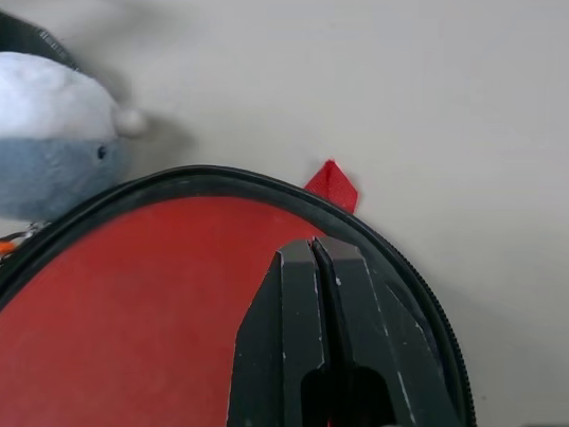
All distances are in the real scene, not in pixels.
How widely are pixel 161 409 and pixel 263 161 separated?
0.12 meters

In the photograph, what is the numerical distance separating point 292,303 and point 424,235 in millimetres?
115

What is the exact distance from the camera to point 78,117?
0.16m

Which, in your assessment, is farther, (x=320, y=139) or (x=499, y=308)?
(x=320, y=139)

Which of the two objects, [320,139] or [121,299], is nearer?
[121,299]

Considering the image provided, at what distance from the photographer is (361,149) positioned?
0.20 meters

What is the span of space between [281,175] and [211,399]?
0.338 ft

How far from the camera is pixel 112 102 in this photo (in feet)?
0.61

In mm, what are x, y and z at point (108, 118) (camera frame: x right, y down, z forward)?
(-76, -42, 178)

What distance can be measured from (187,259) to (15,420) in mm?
70

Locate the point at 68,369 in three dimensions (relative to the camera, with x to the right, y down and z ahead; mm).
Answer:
(-68, 49, 130)

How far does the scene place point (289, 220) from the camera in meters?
0.15

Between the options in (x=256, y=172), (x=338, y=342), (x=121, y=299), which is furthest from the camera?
(x=256, y=172)

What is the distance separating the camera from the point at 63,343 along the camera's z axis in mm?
134

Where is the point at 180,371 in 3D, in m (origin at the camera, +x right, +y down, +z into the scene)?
(-0.032, 0.048, 0.127)

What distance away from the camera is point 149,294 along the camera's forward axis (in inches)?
5.60

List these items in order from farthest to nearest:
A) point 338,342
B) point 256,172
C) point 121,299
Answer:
point 256,172 > point 121,299 > point 338,342

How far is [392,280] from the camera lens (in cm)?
14.2

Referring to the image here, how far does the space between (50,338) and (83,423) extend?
0.03 meters

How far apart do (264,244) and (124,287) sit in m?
0.05

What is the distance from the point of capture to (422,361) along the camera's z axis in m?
0.06

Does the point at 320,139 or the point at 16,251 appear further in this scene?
the point at 320,139

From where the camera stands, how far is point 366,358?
6.2 centimetres
